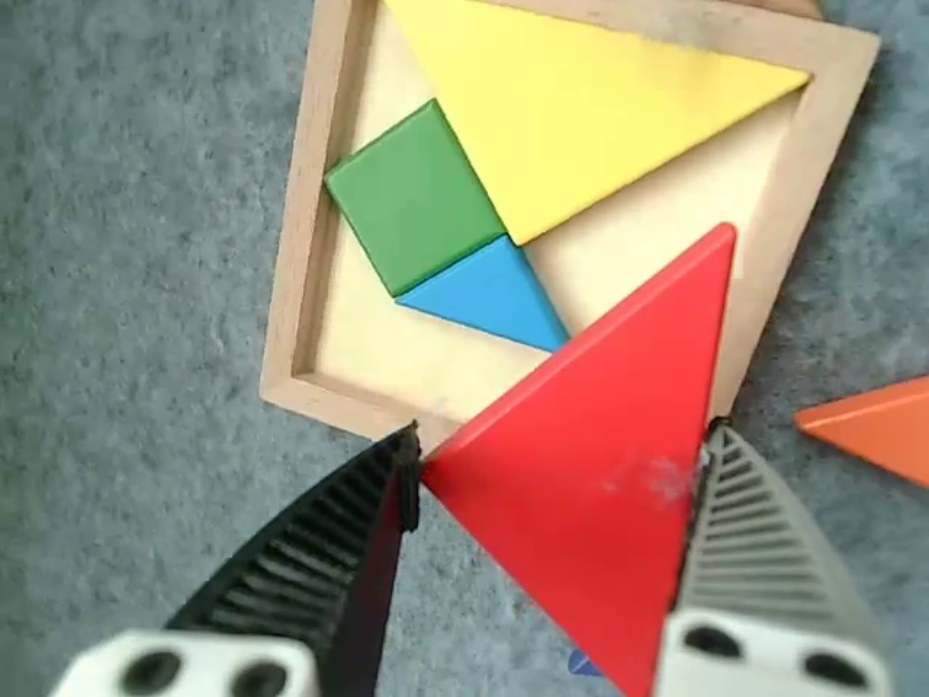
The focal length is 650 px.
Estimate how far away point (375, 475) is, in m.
0.113
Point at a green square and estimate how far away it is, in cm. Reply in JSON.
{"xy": [411, 196], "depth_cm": 16.0}
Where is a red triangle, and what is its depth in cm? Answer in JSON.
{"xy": [569, 478], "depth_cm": 12.1}
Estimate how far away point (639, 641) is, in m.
0.130
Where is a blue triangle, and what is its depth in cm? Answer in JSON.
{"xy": [491, 291], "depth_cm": 16.0}
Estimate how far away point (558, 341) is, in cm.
15.9
